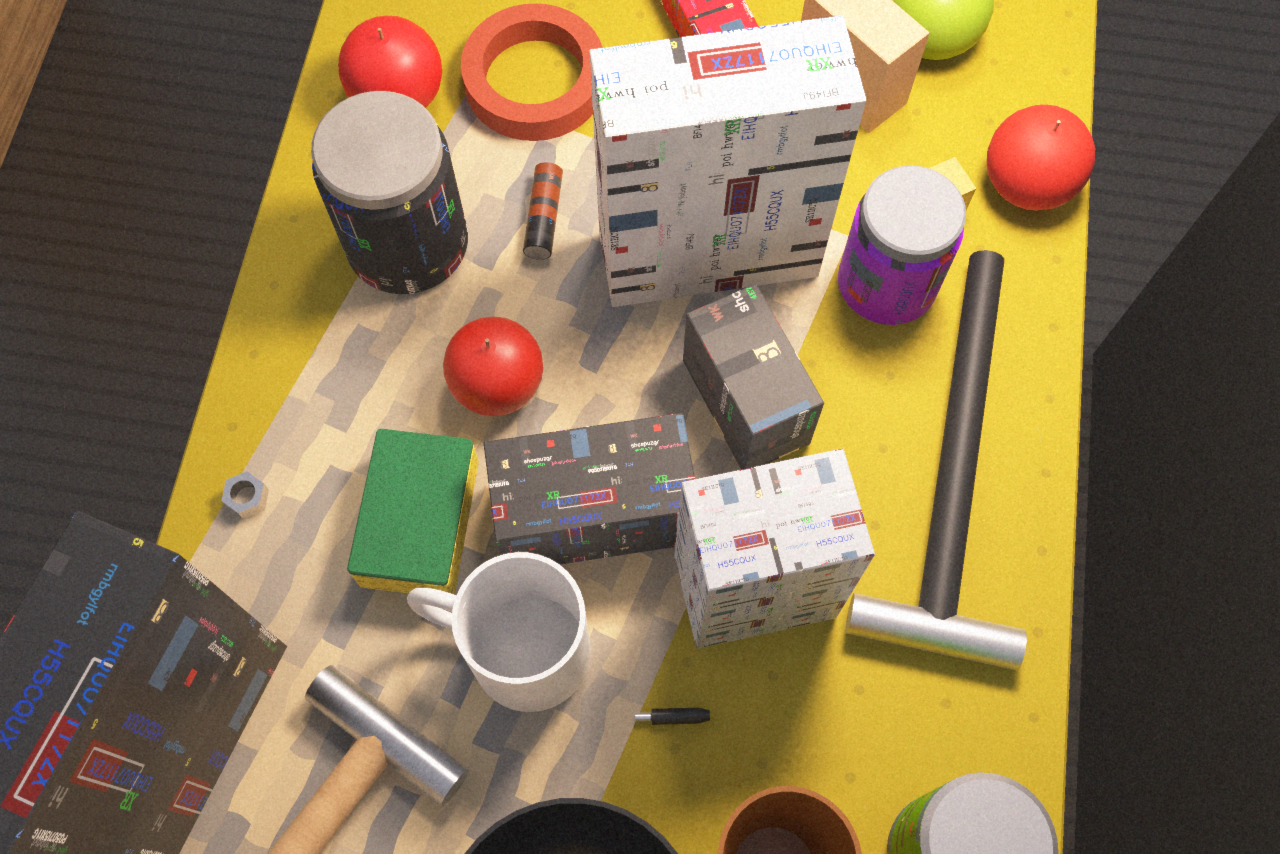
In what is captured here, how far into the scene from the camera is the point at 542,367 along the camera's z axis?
0.887 metres

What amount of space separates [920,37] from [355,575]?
0.536 m

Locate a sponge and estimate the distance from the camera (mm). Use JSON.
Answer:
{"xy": [414, 512], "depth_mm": 842}

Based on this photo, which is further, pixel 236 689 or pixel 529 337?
pixel 529 337

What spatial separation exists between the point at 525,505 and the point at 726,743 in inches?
7.78

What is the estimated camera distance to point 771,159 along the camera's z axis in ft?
2.600

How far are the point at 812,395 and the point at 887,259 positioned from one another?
106 millimetres

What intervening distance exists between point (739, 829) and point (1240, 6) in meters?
1.842

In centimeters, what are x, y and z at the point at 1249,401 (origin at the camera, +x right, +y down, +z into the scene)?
(60.0, -2.5, 129.1)

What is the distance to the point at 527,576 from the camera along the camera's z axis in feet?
2.661

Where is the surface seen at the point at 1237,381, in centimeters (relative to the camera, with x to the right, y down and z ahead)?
(60.5, -4.6, 132.9)

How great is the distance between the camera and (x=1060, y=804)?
2.675 ft

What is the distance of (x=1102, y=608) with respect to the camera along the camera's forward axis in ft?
5.420

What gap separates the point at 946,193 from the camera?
855 mm

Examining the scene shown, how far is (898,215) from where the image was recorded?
84.9 centimetres

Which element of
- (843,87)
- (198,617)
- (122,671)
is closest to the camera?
(122,671)

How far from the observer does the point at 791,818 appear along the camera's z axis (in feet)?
2.556

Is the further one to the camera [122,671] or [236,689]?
[236,689]
